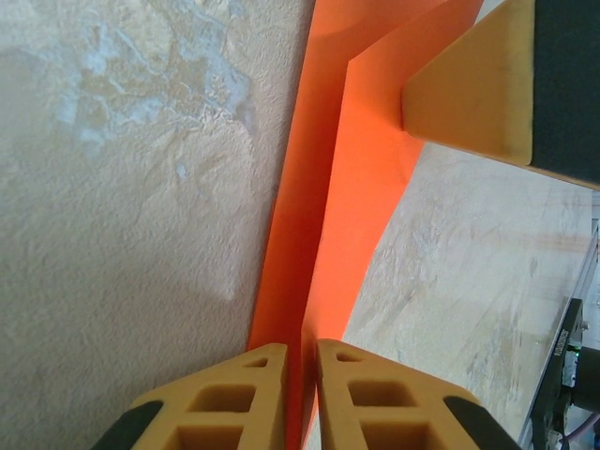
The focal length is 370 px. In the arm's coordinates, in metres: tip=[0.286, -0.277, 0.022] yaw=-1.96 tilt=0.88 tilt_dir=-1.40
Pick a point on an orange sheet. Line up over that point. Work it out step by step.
Orange sheet: at (351, 158)
Where the gripper would land: (299, 356)
Gap right in the image ≈ 0.024 m
Gap up in the image ≈ 0.053 m
Image right, in the arm's axes = (cos(yaw), sin(yaw)) = (cos(-1.96), sin(-1.96)) = (-0.379, -0.925)
Image up, in the arm's axes = (-sin(yaw), cos(yaw)) = (0.925, -0.379)
Move = gap right · image right + gap up · image up = 0.024 · (-0.379, -0.925) + 0.053 · (0.925, -0.379) = (0.040, -0.042) m
New position = tip + move = (0.286, -0.277) + (0.040, -0.042) = (0.326, -0.319) m
Distance to move = √(0.040² + (-0.042)²) = 0.058 m
Lined up already (within 0.02 m)? 0.058 ≥ 0.02, so no
